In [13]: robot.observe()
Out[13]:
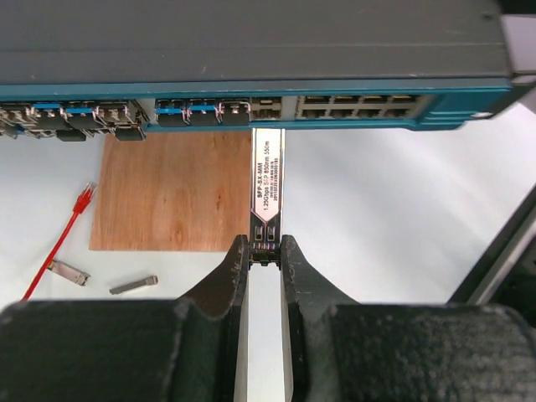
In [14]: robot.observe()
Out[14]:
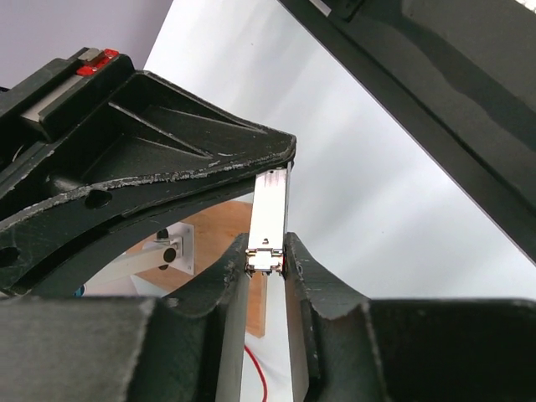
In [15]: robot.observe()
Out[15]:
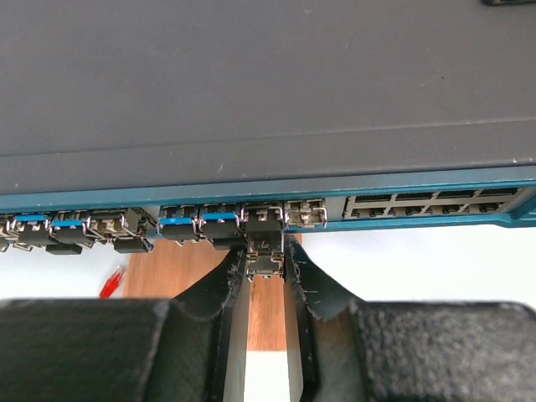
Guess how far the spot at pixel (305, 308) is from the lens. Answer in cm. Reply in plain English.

7.1 centimetres or so.

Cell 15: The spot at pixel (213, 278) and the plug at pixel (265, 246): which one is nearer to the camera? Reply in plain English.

The spot at pixel (213, 278) is in front.

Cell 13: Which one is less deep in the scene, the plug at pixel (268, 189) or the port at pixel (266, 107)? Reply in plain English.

Should be the plug.

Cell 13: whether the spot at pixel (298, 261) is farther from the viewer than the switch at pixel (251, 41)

nope

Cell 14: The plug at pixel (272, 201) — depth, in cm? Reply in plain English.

I'd say 13.5 centimetres.

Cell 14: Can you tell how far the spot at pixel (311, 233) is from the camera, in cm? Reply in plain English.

About 47.4 centimetres.

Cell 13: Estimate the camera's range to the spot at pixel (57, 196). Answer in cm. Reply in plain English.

Approximately 43.6 centimetres.

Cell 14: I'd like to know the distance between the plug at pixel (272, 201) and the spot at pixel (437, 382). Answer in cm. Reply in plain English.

Just about 10.7 centimetres.

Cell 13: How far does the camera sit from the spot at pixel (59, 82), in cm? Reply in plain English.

Somewhere near 13.8 centimetres.

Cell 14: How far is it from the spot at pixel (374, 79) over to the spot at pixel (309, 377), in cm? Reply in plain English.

They're about 40.6 centimetres apart.

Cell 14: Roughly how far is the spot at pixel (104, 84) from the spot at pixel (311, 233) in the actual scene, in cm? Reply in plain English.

roughly 38.1 centimetres

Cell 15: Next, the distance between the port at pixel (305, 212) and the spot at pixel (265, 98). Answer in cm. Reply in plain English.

Estimated: 4.4 centimetres.

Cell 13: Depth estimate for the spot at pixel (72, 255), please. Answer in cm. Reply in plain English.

The camera is 41.9 centimetres from the spot at pixel (72, 255).

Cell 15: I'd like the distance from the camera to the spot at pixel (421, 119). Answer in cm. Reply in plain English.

The camera is 10.7 centimetres from the spot at pixel (421, 119).

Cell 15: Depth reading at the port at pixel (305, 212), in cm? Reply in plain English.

It's 10.8 centimetres away.

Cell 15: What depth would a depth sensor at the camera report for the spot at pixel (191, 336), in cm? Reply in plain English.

4.6 centimetres, roughly.

